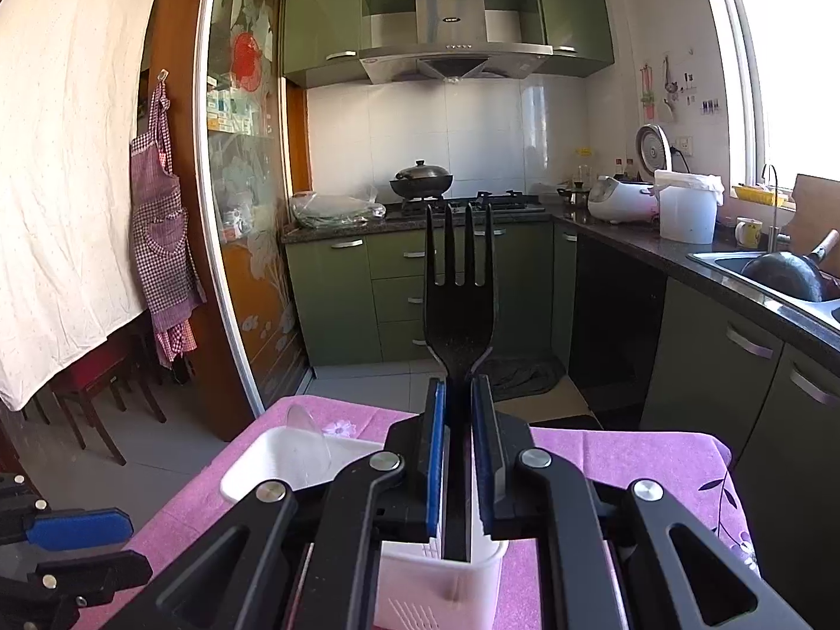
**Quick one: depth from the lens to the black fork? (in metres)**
0.129 m

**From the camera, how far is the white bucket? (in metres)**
0.912 m

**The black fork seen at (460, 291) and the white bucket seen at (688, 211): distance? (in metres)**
1.095 m

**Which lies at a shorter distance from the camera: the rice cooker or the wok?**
the rice cooker

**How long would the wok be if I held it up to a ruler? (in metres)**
0.307 m

